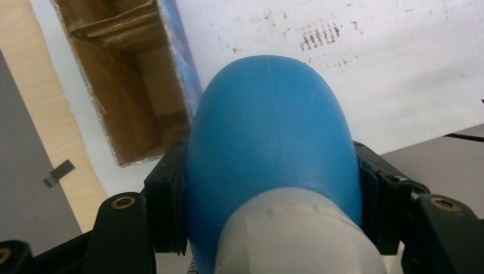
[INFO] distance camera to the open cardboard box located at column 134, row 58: 0.41m
